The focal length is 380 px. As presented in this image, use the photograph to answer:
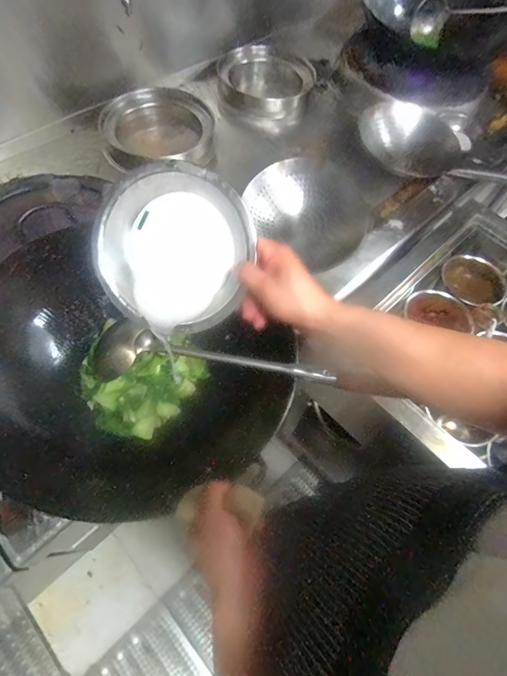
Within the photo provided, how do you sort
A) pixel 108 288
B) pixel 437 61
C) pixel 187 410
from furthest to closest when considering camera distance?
pixel 437 61
pixel 187 410
pixel 108 288

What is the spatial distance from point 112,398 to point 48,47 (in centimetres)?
101.2

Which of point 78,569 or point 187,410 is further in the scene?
point 78,569

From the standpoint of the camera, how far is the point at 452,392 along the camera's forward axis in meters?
0.38

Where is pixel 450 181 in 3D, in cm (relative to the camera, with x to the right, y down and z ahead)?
(51.4, -40.8, 99.5)

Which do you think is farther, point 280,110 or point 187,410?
point 280,110

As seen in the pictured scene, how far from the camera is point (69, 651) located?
3.556 feet

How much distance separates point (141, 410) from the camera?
25.13 inches

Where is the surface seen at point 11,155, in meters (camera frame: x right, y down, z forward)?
(-0.642, -0.485, 1.012)

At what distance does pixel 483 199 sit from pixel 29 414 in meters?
1.89

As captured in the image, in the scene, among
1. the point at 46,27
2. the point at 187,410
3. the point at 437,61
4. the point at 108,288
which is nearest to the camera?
the point at 108,288

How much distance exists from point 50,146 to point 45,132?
57 mm

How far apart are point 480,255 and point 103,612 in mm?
1479

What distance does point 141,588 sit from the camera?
3.885 ft

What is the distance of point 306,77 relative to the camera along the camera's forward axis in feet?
3.98

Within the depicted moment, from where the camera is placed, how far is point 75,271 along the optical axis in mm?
658

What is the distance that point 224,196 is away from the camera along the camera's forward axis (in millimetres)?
431

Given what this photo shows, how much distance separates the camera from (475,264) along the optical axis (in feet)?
3.22

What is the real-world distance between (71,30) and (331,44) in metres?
0.88

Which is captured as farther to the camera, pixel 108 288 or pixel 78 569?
pixel 78 569

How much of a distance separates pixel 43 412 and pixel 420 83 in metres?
1.37

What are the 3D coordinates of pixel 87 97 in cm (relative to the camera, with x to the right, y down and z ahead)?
(-49.8, -72.3, 114.8)

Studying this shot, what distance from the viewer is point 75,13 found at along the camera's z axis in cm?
97.4
